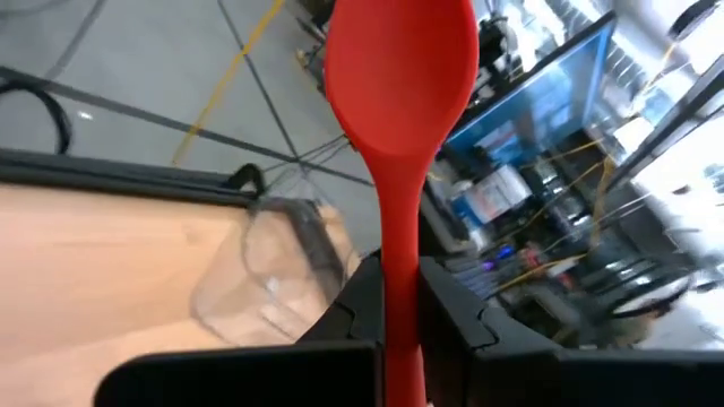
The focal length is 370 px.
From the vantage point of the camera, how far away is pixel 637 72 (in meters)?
3.30

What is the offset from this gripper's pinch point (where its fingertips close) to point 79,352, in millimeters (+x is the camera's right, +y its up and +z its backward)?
(-244, -100, -188)

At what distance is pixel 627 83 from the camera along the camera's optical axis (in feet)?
11.39

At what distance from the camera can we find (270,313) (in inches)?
19.26

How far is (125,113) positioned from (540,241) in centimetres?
422.2

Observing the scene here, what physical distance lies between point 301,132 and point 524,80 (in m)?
2.67

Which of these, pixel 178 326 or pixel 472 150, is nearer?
pixel 178 326

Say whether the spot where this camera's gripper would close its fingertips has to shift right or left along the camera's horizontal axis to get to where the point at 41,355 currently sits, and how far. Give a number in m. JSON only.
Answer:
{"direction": "left", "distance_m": 0.258}

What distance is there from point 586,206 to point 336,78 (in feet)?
15.60

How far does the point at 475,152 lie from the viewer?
0.99m

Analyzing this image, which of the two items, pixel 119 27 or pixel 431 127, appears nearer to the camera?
pixel 431 127

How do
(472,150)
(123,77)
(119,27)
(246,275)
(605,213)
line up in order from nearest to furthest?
(246,275)
(472,150)
(123,77)
(119,27)
(605,213)

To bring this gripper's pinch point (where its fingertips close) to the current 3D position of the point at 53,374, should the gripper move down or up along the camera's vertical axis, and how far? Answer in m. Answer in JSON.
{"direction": "down", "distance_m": 0.109}

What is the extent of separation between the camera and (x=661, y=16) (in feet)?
9.30

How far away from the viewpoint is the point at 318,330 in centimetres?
6.5

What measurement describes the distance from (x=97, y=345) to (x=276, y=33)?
4.82 metres

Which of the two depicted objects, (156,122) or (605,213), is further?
(605,213)

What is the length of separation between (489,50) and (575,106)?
32.4 centimetres

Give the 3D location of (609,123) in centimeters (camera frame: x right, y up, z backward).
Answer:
(256.7, 87.8, -381.6)

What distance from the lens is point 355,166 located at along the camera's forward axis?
386.3 cm

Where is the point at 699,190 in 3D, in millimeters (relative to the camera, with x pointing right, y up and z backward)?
(3295, 165, -3568)

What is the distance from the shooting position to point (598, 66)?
88.8cm

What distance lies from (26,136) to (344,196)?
2222 mm

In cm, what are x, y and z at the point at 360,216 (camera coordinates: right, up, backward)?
(-4.2, -8.2, -322.7)

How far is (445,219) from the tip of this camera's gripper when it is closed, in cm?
88.3

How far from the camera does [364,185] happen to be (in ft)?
12.38

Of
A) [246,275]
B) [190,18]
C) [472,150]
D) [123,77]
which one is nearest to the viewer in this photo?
[246,275]
